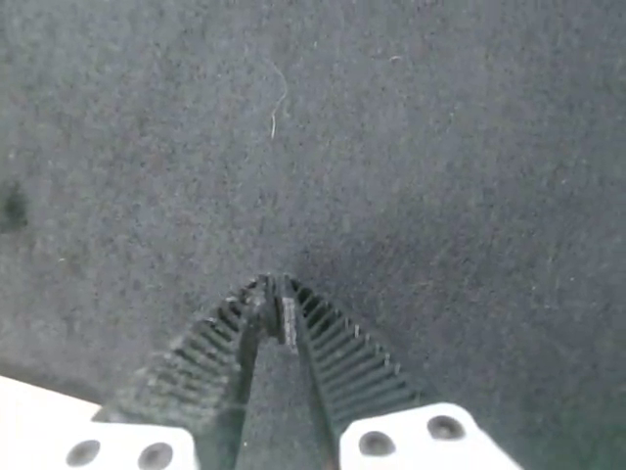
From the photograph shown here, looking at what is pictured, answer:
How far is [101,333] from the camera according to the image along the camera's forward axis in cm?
13.5

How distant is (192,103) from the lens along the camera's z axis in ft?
0.43

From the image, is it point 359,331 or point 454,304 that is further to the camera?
point 454,304

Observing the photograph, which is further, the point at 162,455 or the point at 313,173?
the point at 313,173

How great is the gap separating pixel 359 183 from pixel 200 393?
0.07 metres

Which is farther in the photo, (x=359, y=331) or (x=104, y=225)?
(x=104, y=225)

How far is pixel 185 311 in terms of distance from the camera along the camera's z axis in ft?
0.44

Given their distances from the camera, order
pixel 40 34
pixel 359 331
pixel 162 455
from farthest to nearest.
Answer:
pixel 40 34, pixel 359 331, pixel 162 455

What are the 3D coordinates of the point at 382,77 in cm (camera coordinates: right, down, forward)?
(2.2, -4.4, 13.0)

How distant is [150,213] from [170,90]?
0.04m

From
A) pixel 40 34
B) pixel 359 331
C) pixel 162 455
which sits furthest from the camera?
pixel 40 34

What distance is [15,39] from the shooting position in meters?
0.13

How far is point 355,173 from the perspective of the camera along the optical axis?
0.13 m

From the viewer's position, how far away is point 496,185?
13.3 cm

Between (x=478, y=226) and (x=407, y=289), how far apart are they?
1.12 inches

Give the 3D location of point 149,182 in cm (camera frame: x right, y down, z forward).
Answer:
(-4.7, -1.3, 13.2)

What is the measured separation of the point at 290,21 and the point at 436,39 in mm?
43

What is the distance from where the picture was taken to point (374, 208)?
0.437 ft

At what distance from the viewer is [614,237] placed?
13.5 cm

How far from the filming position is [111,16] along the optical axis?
0.13m

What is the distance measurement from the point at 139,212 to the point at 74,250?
2.2 cm

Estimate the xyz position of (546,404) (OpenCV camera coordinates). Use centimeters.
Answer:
(7.4, 5.5, 13.9)

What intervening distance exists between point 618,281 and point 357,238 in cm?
8.1
